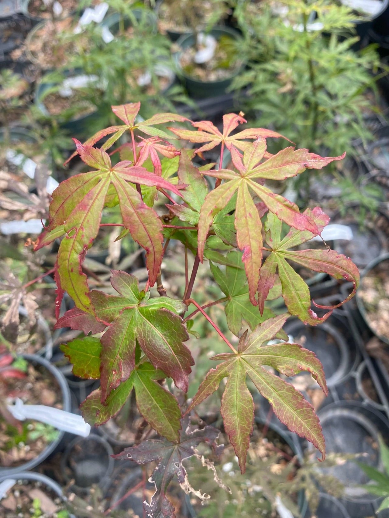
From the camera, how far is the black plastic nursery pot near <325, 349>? 842 millimetres.
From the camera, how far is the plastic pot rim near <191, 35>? 1096 millimetres.
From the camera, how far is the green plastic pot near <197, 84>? 1017 millimetres.
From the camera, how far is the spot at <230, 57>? 1076 millimetres.
